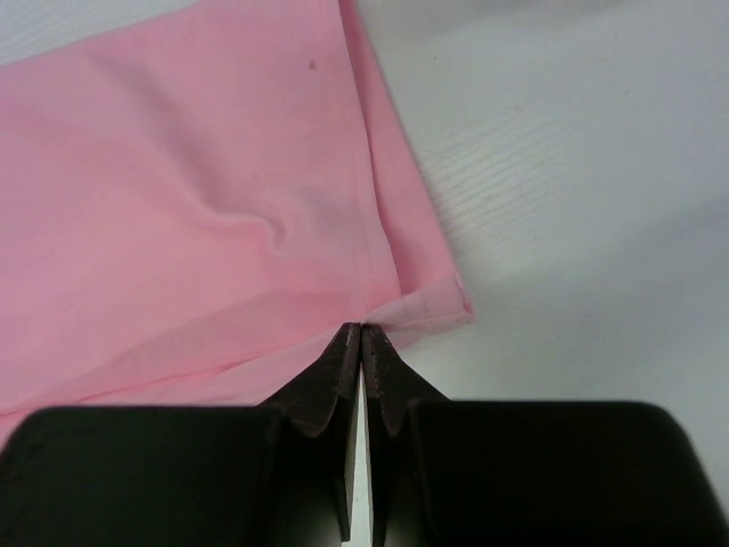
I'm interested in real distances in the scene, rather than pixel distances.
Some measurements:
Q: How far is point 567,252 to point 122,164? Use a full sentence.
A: The direct distance between point 567,252 and point 122,164 works out to 23.7 centimeters.
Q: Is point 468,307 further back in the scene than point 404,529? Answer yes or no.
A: Yes
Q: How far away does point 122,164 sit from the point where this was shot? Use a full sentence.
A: The distance between the camera and point 122,164 comes out to 23.4 centimeters.
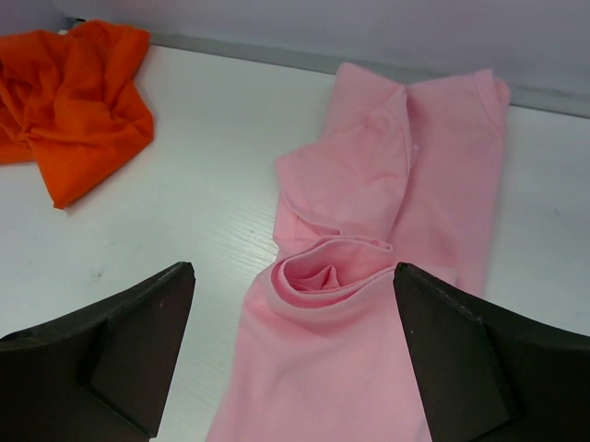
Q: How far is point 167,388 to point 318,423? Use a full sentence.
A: The direct distance between point 167,388 and point 318,423 works out to 16.8 centimeters.
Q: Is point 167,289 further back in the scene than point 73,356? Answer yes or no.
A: Yes
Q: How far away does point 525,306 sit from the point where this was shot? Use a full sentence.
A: The distance between the camera and point 525,306 comes out to 26.4 centimeters.
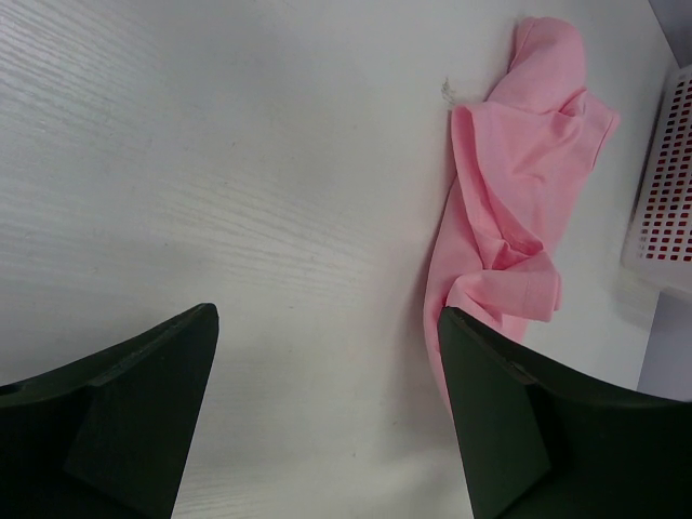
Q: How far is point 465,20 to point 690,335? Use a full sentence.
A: The direct distance between point 465,20 and point 690,335 works out to 68.0 centimeters.
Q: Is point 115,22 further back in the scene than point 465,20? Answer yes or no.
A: No
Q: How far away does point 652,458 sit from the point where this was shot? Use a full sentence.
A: The distance between the camera and point 652,458 comes out to 5.0 centimeters.
